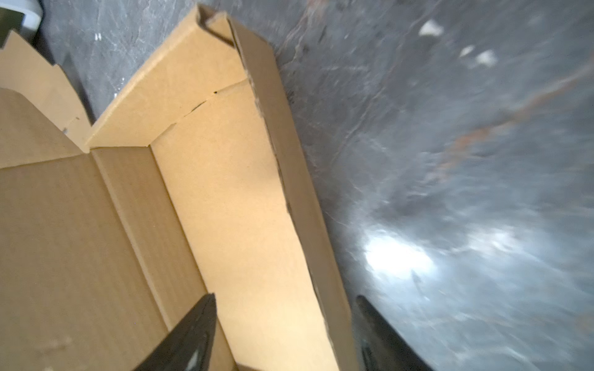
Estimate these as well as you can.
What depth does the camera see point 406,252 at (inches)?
4.7 in

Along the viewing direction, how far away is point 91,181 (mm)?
168 mm

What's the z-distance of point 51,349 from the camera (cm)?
13.0 cm

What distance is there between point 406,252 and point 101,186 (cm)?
23.1 cm

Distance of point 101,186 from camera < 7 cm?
No

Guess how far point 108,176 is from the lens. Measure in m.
0.177 m

